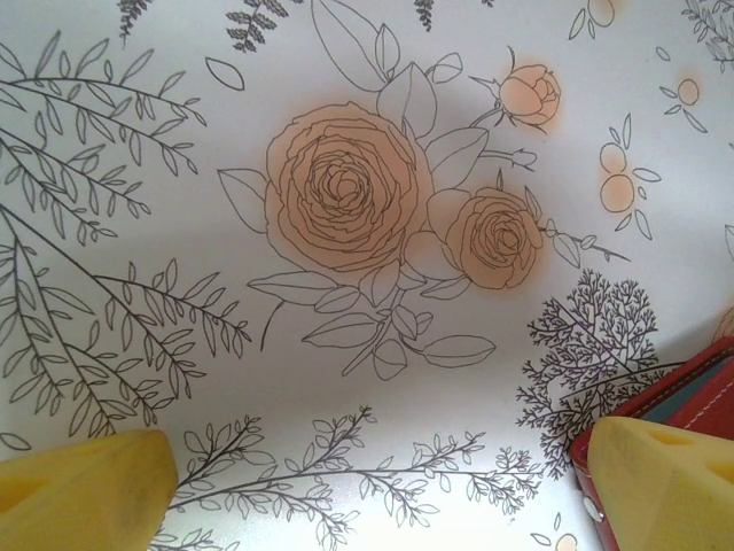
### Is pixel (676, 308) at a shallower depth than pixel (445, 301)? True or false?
False.

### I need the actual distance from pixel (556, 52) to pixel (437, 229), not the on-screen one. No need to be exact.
That's roughly 0.06 m.

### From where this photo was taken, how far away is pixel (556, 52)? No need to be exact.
Approximately 0.12 m.

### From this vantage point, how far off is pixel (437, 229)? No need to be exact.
Roughly 0.11 m.

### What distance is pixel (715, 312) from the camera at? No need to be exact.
I'd estimate 0.14 m.

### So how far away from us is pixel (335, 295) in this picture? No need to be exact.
I'd say 0.10 m.

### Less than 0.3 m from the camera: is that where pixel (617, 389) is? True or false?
True.

